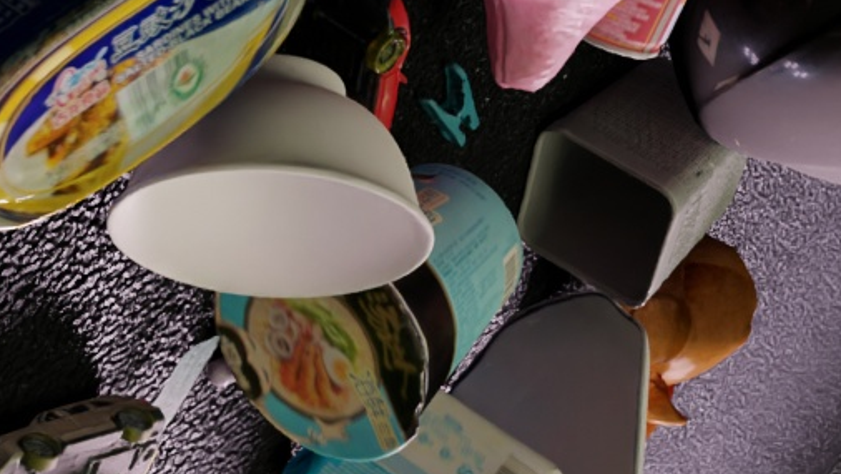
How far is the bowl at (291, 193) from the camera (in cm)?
56.4
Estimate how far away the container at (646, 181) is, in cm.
87.4
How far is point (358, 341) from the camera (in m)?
0.63
